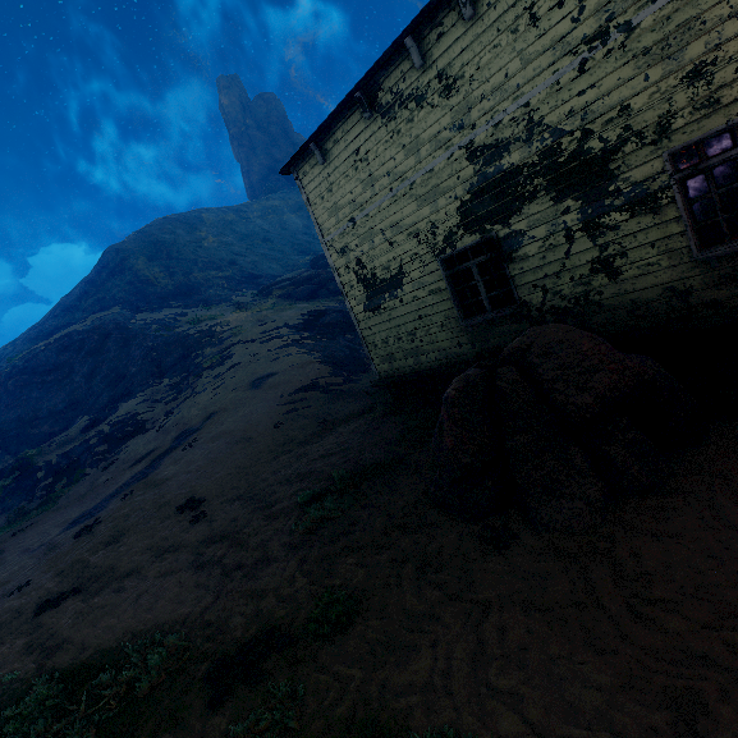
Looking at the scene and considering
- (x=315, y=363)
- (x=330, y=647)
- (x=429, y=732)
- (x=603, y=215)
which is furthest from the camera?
(x=315, y=363)

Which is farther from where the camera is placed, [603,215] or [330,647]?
[603,215]

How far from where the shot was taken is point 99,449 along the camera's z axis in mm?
21070

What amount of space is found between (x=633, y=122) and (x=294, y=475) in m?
8.91

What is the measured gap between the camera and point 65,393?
29.3 m

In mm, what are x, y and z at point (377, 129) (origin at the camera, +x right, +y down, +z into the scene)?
(172, -4978, 8369)

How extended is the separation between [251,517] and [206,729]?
14.8ft

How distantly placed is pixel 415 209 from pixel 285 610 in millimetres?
7412

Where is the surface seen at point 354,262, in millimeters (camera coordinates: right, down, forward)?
(-375, -2712, 10321)

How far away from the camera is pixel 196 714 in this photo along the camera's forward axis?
3965 mm

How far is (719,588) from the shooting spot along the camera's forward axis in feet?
10.5

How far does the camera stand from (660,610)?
320 centimetres

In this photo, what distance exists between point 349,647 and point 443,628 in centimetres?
94

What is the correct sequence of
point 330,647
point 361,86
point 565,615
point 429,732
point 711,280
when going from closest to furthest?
point 429,732
point 565,615
point 330,647
point 711,280
point 361,86

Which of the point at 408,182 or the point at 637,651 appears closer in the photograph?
the point at 637,651

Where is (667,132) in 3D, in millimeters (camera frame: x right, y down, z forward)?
(3907, -3118, 5381)

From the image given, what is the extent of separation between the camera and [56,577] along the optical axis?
8920 millimetres

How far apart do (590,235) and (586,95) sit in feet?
6.45

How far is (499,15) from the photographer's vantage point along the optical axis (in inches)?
242

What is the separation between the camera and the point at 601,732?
2.59m

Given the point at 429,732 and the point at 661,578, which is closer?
the point at 429,732

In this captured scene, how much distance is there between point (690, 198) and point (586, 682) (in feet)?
19.6

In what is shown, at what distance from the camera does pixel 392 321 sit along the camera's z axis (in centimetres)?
1019
